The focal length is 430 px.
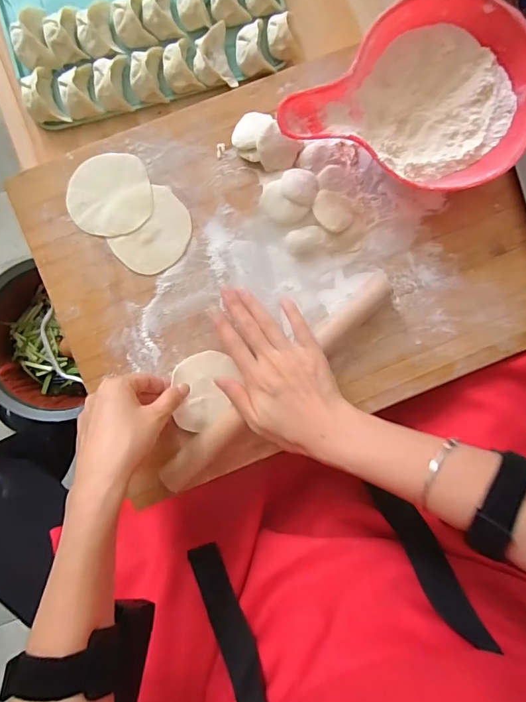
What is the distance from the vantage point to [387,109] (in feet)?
1.334

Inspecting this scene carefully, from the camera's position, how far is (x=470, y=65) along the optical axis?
0.400 m

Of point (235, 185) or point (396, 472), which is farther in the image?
point (235, 185)

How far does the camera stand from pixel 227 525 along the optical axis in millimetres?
483

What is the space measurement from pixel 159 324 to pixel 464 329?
11.91 inches

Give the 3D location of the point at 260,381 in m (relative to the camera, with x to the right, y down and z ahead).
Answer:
(-0.003, 0.026, 0.380)

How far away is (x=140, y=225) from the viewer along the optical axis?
1.336ft

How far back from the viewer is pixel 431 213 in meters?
0.432

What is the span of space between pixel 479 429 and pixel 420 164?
0.274 metres

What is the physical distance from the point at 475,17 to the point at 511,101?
0.080 meters

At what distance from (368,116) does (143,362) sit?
1.043ft

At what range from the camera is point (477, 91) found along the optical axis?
0.396m

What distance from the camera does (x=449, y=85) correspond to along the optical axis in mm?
411

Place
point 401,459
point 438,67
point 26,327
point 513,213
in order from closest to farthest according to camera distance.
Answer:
point 401,459 → point 438,67 → point 513,213 → point 26,327

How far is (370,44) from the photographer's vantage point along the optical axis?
361 millimetres

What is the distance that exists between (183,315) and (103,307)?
0.079 meters

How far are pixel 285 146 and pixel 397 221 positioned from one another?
0.132 meters

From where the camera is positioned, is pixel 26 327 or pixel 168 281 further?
pixel 26 327

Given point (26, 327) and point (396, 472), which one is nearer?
point (396, 472)

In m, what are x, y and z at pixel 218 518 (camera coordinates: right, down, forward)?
(-0.051, 0.185, 0.491)

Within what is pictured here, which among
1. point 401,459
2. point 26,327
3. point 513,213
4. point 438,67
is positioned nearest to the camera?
point 401,459

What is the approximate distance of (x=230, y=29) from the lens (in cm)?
41.4

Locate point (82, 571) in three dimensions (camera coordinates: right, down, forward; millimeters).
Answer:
(-115, 139, 279)
